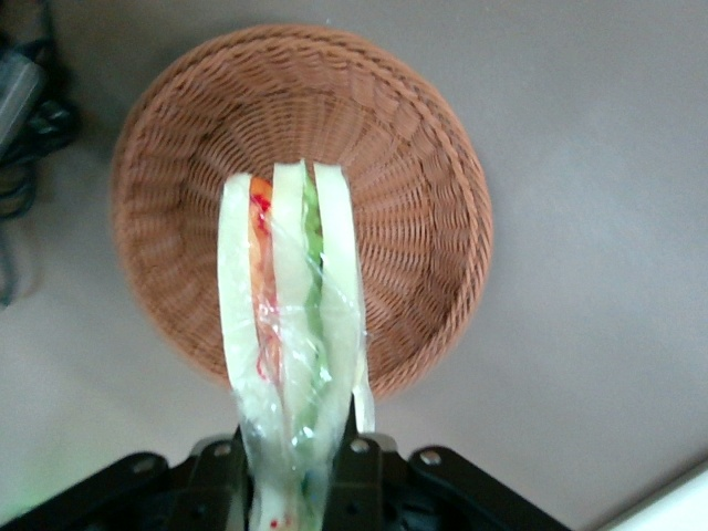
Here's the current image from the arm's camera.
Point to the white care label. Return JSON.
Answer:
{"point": null}
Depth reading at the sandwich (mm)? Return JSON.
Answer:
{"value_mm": 133}
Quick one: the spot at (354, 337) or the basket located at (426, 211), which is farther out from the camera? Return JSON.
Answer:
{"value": "basket located at (426, 211)"}
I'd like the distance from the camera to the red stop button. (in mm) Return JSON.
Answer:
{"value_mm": null}
